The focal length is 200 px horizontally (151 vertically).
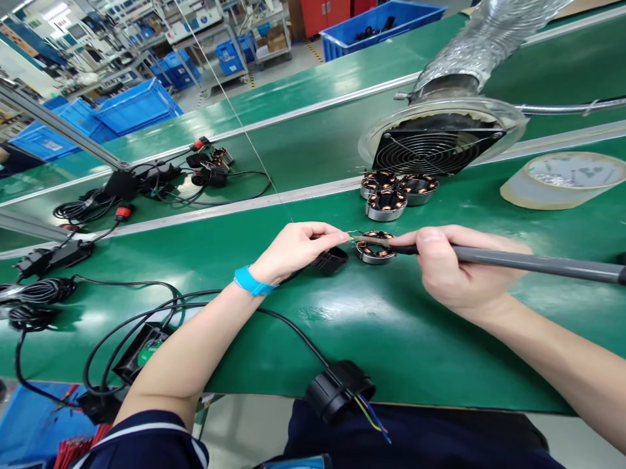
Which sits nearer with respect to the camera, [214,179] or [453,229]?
[453,229]

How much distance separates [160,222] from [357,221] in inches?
18.45

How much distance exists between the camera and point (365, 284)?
0.320 meters

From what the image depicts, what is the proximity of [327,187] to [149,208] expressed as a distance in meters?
0.509

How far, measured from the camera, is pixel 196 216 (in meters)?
0.454

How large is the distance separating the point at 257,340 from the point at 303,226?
232mm

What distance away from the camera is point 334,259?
295 millimetres

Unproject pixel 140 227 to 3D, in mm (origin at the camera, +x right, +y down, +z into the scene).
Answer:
(-454, -25, 457)

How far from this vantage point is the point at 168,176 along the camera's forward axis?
548 mm

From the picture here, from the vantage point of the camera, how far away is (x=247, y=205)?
0.446 meters

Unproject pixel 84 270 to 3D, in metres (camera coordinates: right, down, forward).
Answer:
(-0.588, 0.124, 0.414)

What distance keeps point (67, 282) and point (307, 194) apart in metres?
0.629

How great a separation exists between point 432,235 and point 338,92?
773 millimetres

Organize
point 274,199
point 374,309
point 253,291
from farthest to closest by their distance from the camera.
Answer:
point 274,199 > point 374,309 > point 253,291

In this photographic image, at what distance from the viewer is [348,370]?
0.706 ft

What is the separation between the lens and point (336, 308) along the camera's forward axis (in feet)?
0.989

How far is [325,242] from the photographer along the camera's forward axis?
0.847 feet

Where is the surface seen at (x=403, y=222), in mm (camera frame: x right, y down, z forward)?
(142, -27, 375)

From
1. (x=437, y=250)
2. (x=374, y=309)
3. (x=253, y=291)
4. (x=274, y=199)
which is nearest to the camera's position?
(x=437, y=250)

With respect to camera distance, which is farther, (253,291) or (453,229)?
(253,291)

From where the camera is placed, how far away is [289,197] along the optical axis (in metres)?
0.435

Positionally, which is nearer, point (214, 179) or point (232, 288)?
point (232, 288)

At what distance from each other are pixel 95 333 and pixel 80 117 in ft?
5.480
